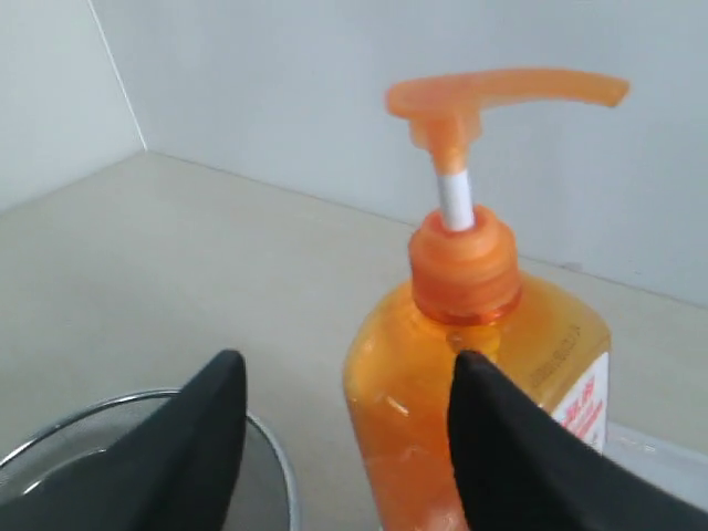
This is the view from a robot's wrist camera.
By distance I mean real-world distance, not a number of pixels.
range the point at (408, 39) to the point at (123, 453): 50 cm
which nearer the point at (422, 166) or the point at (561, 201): the point at (561, 201)
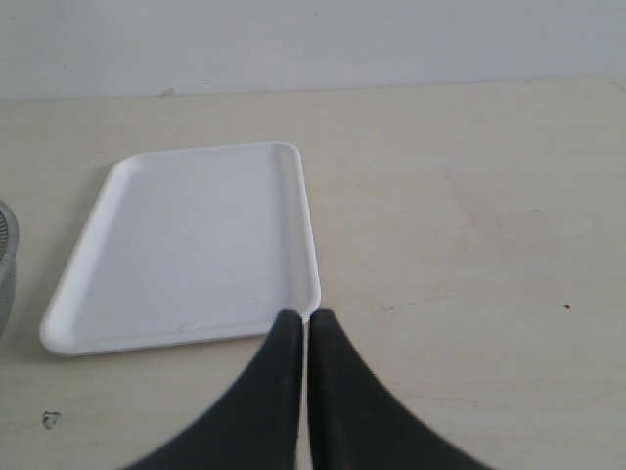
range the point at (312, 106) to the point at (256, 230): 26 cm
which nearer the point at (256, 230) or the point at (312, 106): the point at (256, 230)
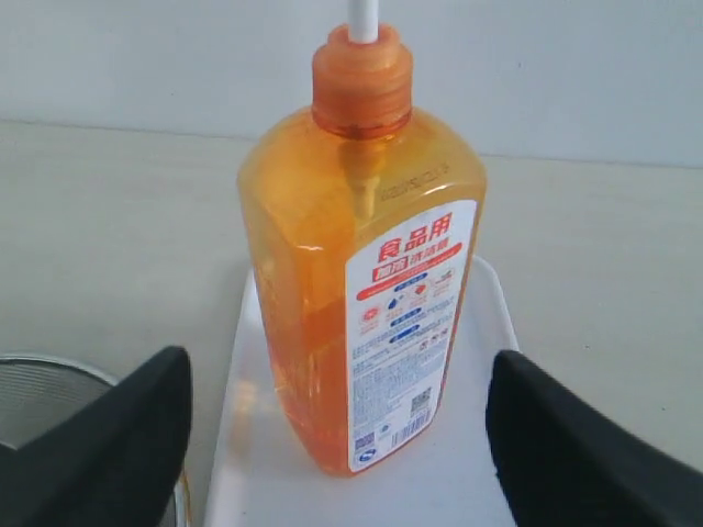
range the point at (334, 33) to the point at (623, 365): 31 cm
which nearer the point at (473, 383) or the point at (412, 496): the point at (412, 496)
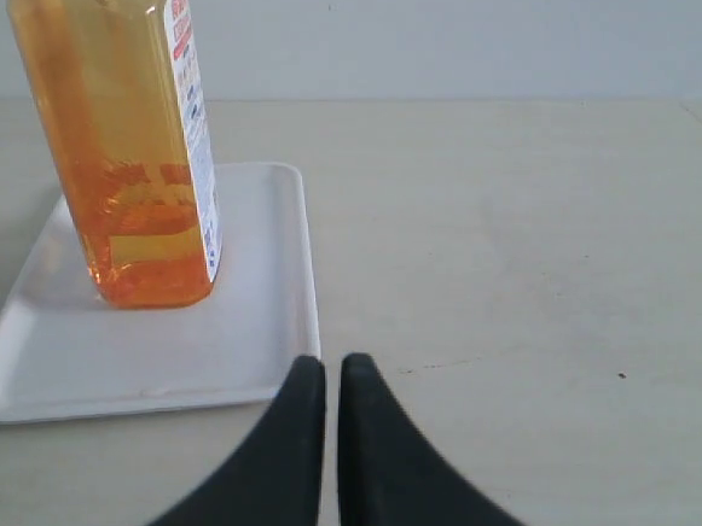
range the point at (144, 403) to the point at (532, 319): 24 cm
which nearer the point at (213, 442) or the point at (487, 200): the point at (213, 442)
